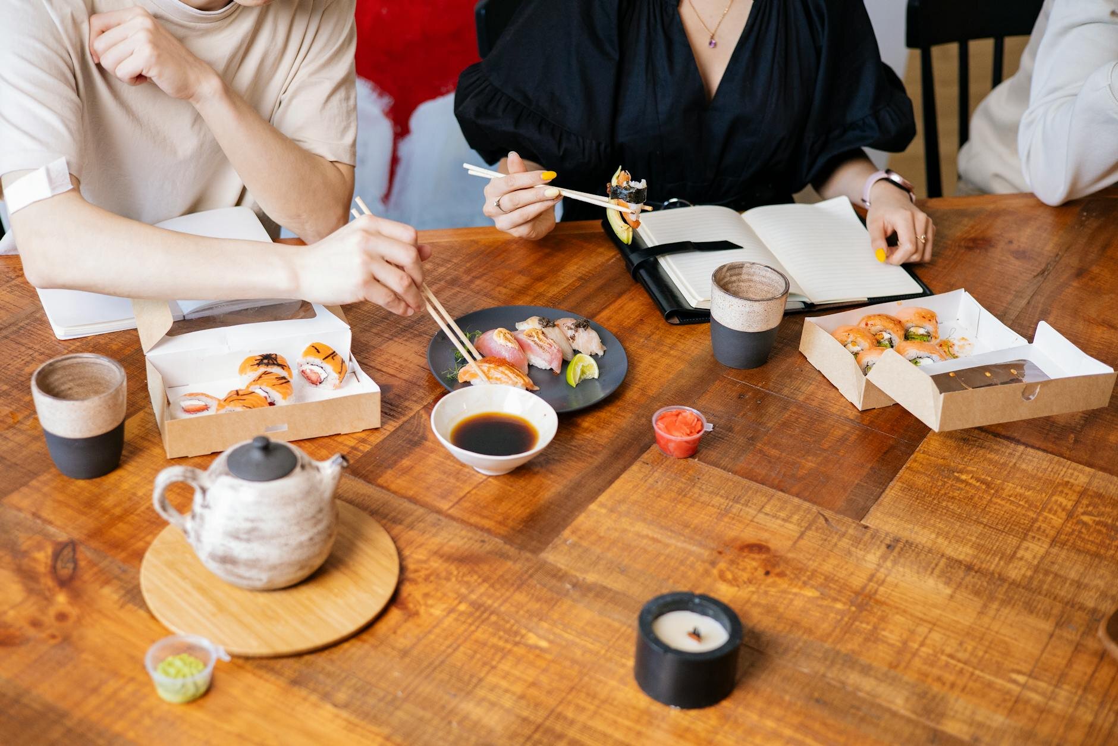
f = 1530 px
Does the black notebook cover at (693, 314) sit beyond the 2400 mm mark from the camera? Nope.
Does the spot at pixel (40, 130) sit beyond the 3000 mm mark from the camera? Nope.
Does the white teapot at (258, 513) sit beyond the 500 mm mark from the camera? Yep.
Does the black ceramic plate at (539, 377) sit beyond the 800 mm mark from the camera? Yep.
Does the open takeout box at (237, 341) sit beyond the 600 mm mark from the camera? Yep.
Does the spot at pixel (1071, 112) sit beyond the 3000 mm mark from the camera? Nope.
